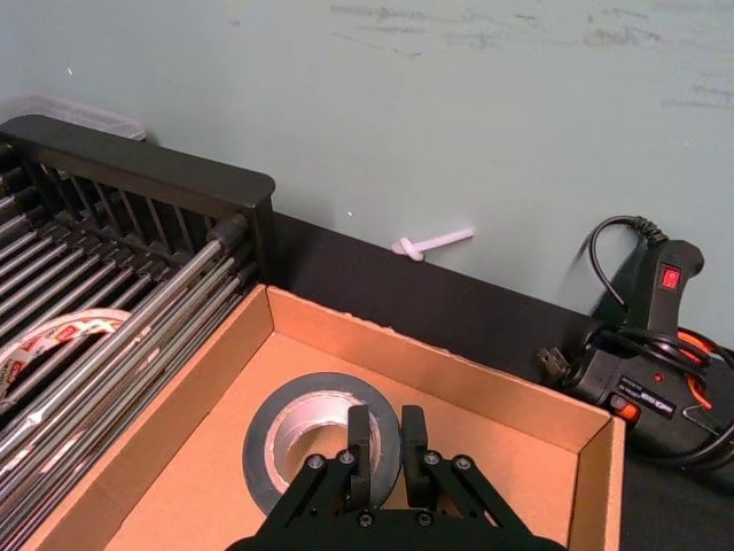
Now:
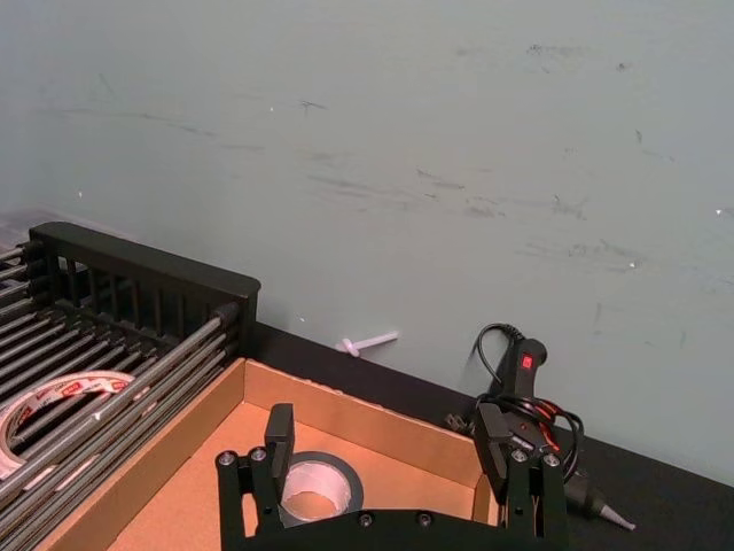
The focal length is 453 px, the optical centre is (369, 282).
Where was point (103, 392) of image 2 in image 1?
[105, 333]
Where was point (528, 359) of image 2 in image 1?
[672, 275]
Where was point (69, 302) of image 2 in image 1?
[69, 215]
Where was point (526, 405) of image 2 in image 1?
[665, 347]
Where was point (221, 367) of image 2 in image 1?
[239, 296]
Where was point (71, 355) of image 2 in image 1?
[72, 284]
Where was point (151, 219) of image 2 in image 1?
[152, 97]
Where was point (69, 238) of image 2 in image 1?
[39, 137]
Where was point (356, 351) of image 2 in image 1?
[417, 254]
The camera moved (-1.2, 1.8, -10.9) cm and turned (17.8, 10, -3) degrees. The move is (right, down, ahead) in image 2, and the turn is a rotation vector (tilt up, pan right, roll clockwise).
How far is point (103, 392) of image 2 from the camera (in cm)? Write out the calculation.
Same point in image 1: (105, 333)
Lens distortion: small
Without the rotation = (105, 333) rotated by (-17.8, -10, 3) degrees = (-54, 485)
Disparity in x = -54 - 103 = -157 px
Pixels from centre = -54 - 369 = -423 px
Depth = (focal length * move right - pixels from centre * move ahead) / disparity = (453 * (-1.2) - (-423) * (-10.9)) / (-157) = (-543.6 - 4610.7) / (-157) = -5154.3 / (-157) = 32.8 cm
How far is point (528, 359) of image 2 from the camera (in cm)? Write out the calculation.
Same point in image 1: (672, 275)
Lens distortion: small
Without the rotation = (672, 275) rotated by (-17.8, -10, 3) degrees = (576, 427)
Disparity in y = 427 - 359 = 68 px
Pixels from centre = 427 - 282 = 145 px
Depth = (focal length * move down - pixels from centre * move ahead) / disparity = (453 * 1.8 - 145 * (-10.9)) / 68 = (815.4 - (-1580.5)) / 68 = 2395.9 / 68 = 35.2 cm
